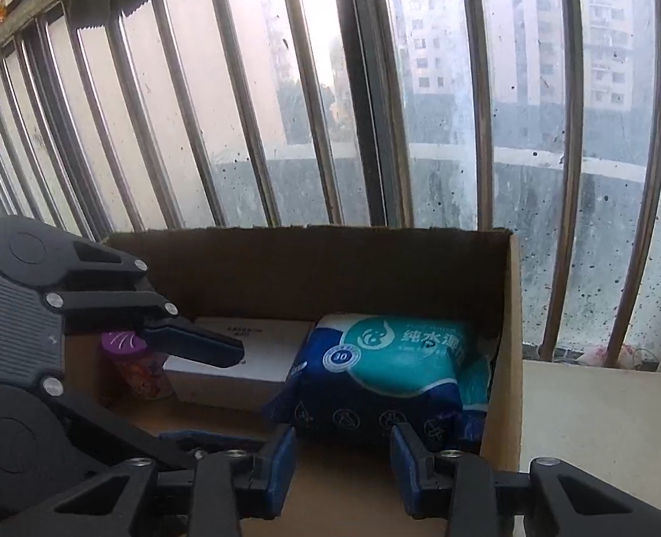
Of the spot at pixel (288,137) and the purple lid, which has the smaller depth? (Use "can't see it" if it's out of view.)
purple lid

